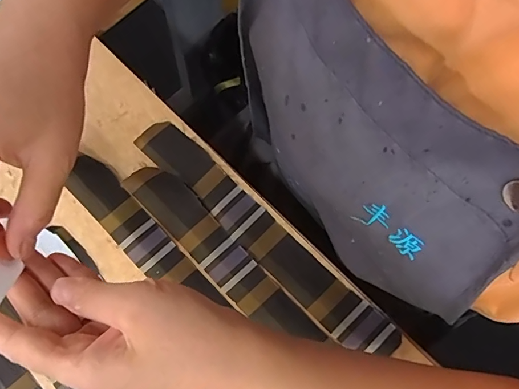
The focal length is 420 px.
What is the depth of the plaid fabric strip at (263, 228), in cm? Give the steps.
Opposite edges: (145, 132), (388, 355)
Actual span ≈ 26.3 cm
Span in pixels = √((388 − 145)² + (355 − 132)²) = 330 px
Distance from the camera = focal length × actual span / span in pixels = 420 × 26.3 / 330 = 33.5 cm
